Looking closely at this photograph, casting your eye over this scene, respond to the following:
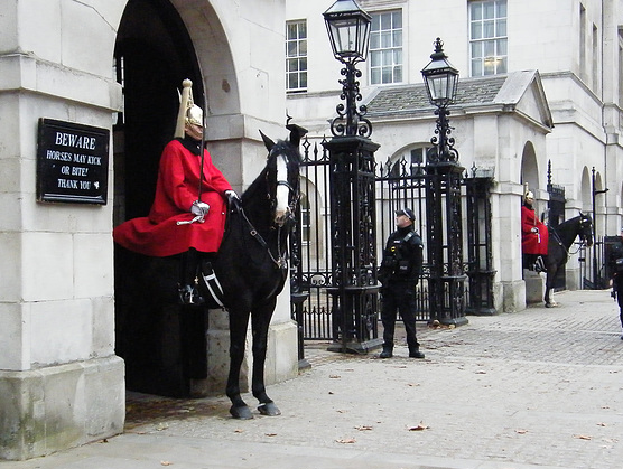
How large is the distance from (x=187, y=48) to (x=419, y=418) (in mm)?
4333

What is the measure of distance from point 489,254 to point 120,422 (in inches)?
486

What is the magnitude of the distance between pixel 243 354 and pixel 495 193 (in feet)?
37.5

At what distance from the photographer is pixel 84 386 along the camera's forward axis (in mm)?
7141

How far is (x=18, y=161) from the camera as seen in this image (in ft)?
22.0

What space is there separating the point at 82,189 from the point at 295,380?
3.98 meters

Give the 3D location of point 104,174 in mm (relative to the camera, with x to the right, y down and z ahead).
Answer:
(-1674, -490, 7484)

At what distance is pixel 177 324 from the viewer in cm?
946

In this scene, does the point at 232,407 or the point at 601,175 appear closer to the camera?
the point at 232,407

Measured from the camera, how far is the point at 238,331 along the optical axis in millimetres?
8269

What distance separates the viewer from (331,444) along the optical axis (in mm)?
7108

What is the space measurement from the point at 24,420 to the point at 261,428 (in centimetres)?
203

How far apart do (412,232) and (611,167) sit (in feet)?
84.1

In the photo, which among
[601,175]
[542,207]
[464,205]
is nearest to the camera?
[464,205]

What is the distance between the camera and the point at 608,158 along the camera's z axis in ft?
116

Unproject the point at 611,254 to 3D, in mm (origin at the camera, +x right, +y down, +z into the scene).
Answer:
(4730, 318, 14644)

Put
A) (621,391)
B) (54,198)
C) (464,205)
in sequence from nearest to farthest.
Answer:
(54,198) < (621,391) < (464,205)

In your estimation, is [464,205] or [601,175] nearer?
[464,205]

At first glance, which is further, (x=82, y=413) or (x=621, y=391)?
(x=621, y=391)

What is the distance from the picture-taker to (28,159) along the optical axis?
266 inches

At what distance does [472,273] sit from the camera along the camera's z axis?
18618mm

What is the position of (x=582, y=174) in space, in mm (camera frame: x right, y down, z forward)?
(8934, -1998, 30627)

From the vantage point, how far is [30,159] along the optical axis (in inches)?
267
